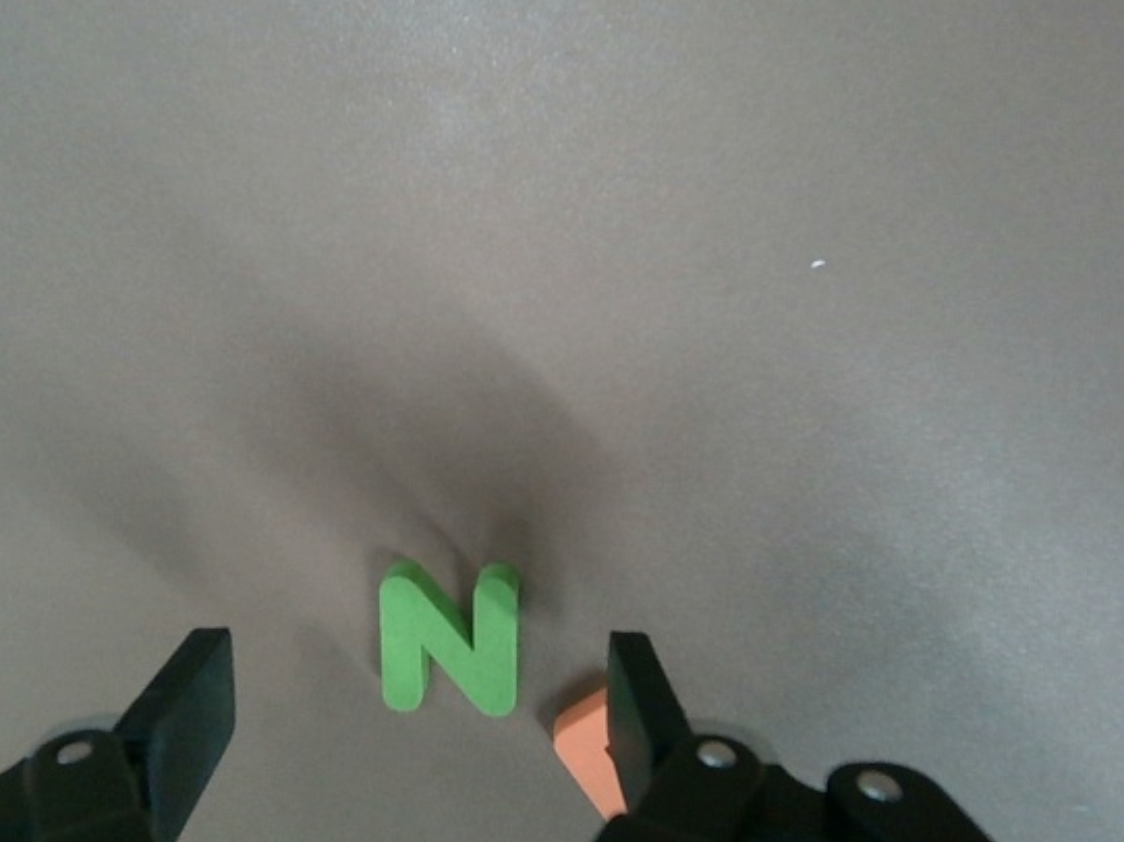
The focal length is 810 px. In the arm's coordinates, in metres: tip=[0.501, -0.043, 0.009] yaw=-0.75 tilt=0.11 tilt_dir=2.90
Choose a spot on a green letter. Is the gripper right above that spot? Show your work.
Green letter: at (424, 627)
Where the gripper would land: (426, 665)
Error right in the image ≈ -0.001 m
Error up in the image ≈ 0.009 m
Image right, in the arm's axes = (cos(yaw), sin(yaw)) = (cos(-0.75), sin(-0.75)) = (0.732, -0.682)
Image up, in the arm's axes = (-sin(yaw), cos(yaw)) = (0.682, 0.732)
Move = error right × image right + error up × image up = -0.001 × (0.732, -0.682) + 0.009 × (0.682, 0.732) = (0.005, 0.007) m
Goal = tip + move = (0.501, -0.043) + (0.005, 0.007) = (0.506, -0.036) m
Length of the move = √(0.005² + 0.007²) = 0.009 m
Lined up (within 0.02 m)? 0.009 < 0.02, so yes
